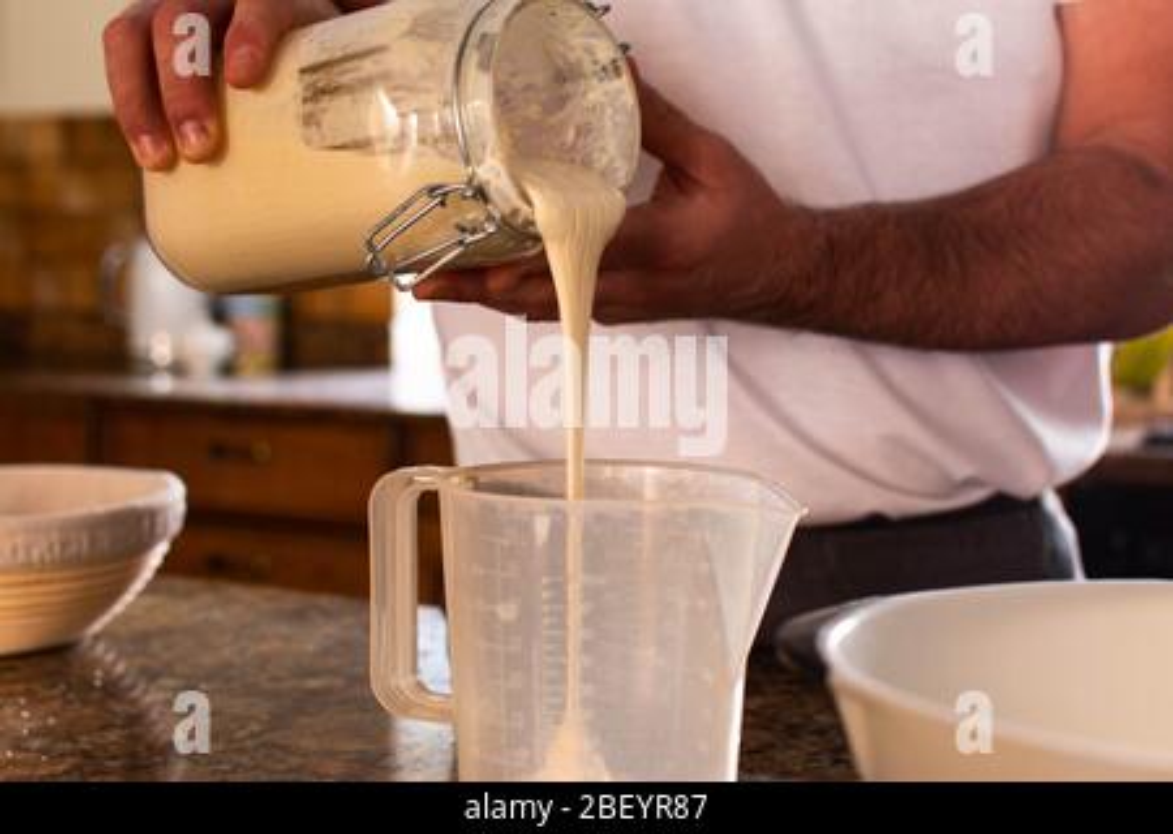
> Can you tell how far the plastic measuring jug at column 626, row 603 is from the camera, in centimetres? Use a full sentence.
Measured from the camera, the plastic measuring jug at column 626, row 603 is 102.4cm away.
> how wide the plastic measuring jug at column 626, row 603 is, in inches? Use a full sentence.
The plastic measuring jug at column 626, row 603 measures 5.9in across.
